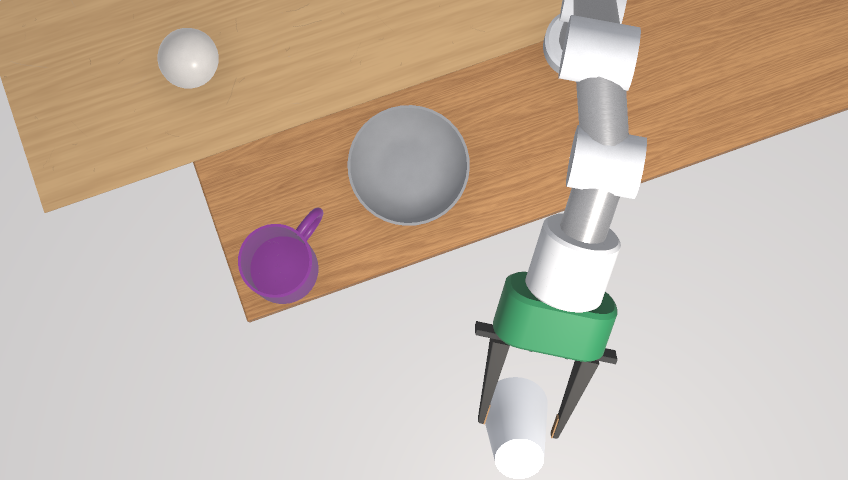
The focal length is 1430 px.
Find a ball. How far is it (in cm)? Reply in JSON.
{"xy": [188, 58], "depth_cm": 155.0}
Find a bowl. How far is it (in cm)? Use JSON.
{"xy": [408, 165], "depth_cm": 159.9}
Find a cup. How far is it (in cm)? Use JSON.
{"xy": [517, 427], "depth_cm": 133.8}
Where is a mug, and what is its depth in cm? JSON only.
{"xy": [280, 260], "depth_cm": 158.7}
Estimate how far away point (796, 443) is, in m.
2.164
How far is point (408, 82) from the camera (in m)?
1.612
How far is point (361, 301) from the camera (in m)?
2.191
